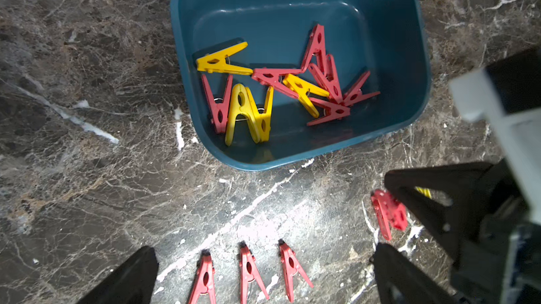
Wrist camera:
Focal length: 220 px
**How far do you have to raise or lower the gripper, in its own frame, to point straight at the teal storage box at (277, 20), in cm?**
7.6 up

**Left or right of the gripper: the teal storage box?**
right

**What's the remaining forward stroke to the red clothespin, in cm? Number only.**
14.3

**Tool tip moves 12 cm along its heading. Still short of the teal storage box afterwards?**
yes

**sideways move needed to align with the red clothespin, in cm?**
15.9 right

